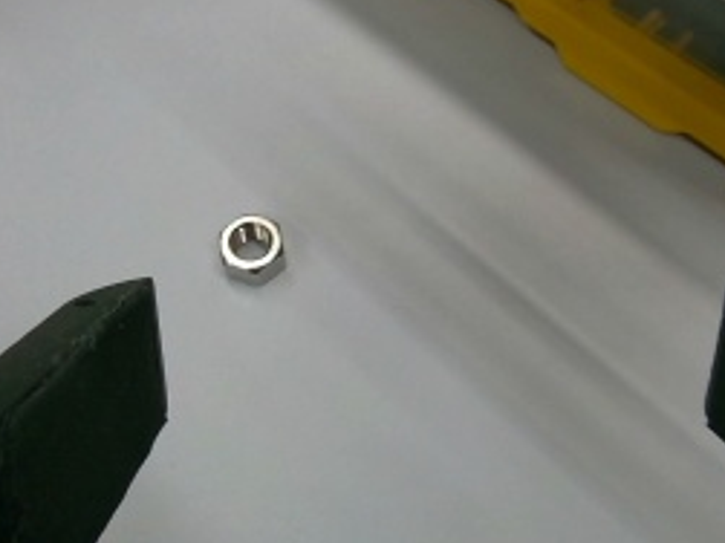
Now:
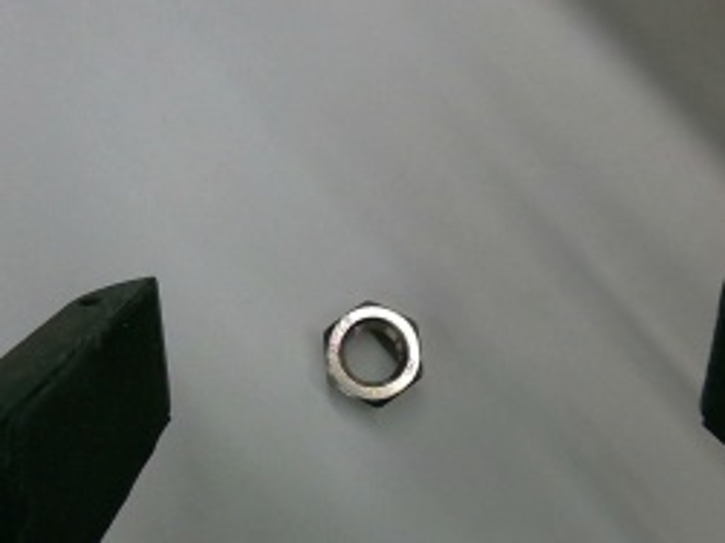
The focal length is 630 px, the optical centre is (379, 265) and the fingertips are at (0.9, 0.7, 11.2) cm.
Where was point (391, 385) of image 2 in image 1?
[263, 259]
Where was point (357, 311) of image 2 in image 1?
[238, 220]
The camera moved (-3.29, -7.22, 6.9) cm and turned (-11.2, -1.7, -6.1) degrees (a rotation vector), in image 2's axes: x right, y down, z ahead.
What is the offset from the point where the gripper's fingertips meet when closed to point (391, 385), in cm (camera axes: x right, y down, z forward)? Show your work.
Same point in image 1: (263, 259)
Lens distortion: small
Corrected for the turn = (263, 259) rotated by (11.2, 1.7, 6.1) degrees = (288, 123)
Shift in y = 123 - 385 = -262 px
Pixels from centre = 123 - 265 = -142 px
Depth = (focal length · move down - pixels from centre · move ahead) / shift = (630 · (-7.22) - (-142) · 6.9) / (-262) = (-4548.6 - (-979.8)) / (-262) = -3568.8 / (-262) = 13.6 cm
Right of the camera = (x - centre x) · depth / focal length = (391 - 379) · 13.6 / 630 = 0.3 cm
Down from the camera = (y - centre y) · depth / focal length = (385 - 265) · 13.6 / 630 = 2.6 cm
From the fingertips = (right, down, depth) - fingertips = (0.3, 2.6, 13.6) - (0.9, 0.7, 11.2) = (-0.6, 1.9, 2.4) cm
If I closed now, would that point be between the fingertips? no
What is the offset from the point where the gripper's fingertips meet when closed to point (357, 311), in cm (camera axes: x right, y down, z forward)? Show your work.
Same point in image 1: (238, 220)
Lens distortion: small
Corrected for the turn = (238, 220) rotated by (11.2, 1.7, 6.1) degrees = (265, 79)
Shift in y = 79 - 311 = -232 px
Pixels from centre = 79 - 265 = -186 px
Depth = (focal length · move down - pixels from centre · move ahead) / shift = (630 · (-7.22) - (-186) · 6.9) / (-232) = (-4548.6 - (-1283.4)) / (-232) = -3265.2 / (-232) = 14.1 cm
Right of the camera = (x - centre x) · depth / focal length = (357 - 379) · 14.1 / 630 = -0.5 cm
Down from the camera = (y - centre y) · depth / focal length = (311 - 265) · 14.1 / 630 = 1.0 cm
From the fingertips = (right, down, depth) - fingertips = (-0.5, 1.0, 14.1) - (0.9, 0.7, 11.2) = (-1.4, 0.3, 2.9) cm
If I closed now, would that point be between the fingertips? no
